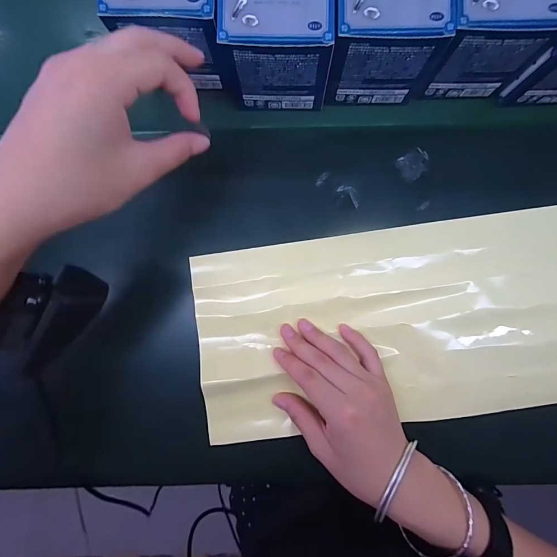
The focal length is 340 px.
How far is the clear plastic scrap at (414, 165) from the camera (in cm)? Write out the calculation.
Opposite edges: (399, 173), (428, 156)
Physical size ≈ 3.1 cm
Apparent size = √((428 - 399)² + (173 - 156)²) = 34 px
Depth = focal length × physical size / apparent size = 340 × 3.1 / 34 = 31.0 cm
